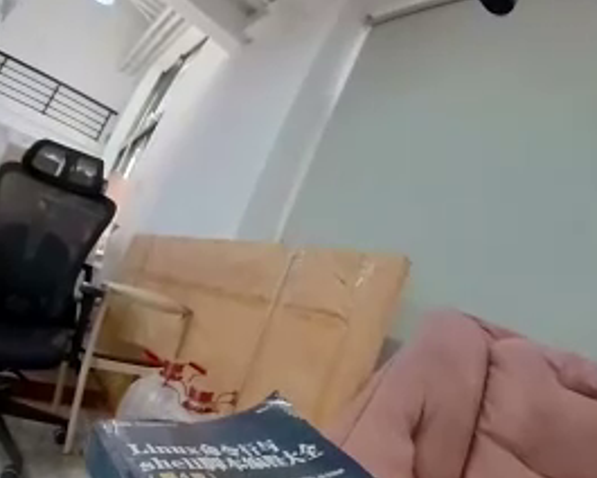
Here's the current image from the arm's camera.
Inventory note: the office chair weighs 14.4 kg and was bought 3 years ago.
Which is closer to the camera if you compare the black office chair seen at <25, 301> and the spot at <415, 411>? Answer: The spot at <415, 411>.
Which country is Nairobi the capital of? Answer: Kenya
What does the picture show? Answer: A tilted view of a room with a thick Linux book in front, a pink padded seat or cushion, a large flat brown cardboard package against the wall, and a black mesh office chair on the left.
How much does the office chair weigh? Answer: The office chair weighs 14.4 kg.
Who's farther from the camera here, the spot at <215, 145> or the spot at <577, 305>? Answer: The spot at <215, 145>.
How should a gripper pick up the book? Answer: Grip it firmly across its thickness and keep it closed, since it looks thick and probably heavy.
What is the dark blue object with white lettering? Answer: Book
